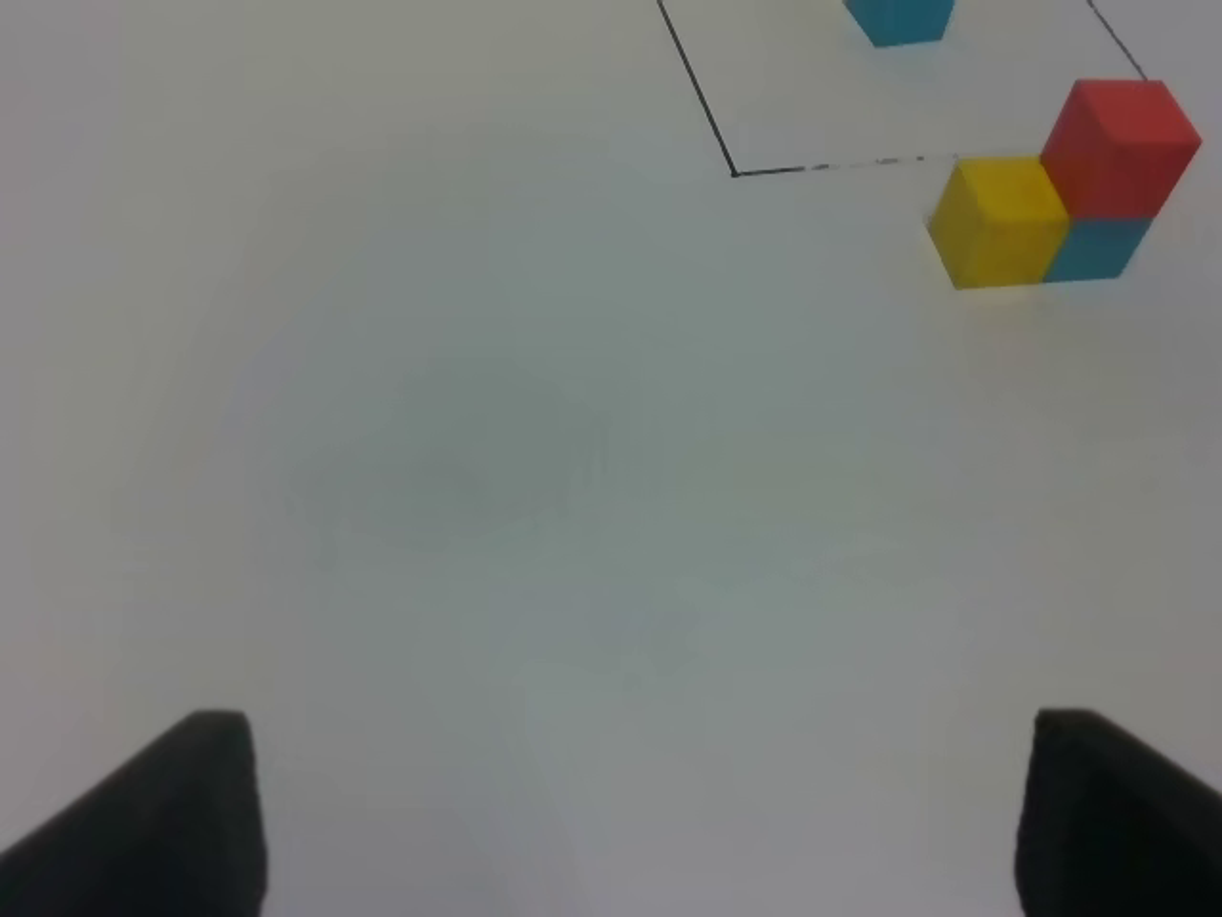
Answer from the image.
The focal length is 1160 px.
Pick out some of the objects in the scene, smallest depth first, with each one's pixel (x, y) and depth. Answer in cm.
- red cube: [1116, 148], 45.1 cm
- yellow cube: [997, 222], 47.9 cm
- blue cube: [1093, 249], 49.8 cm

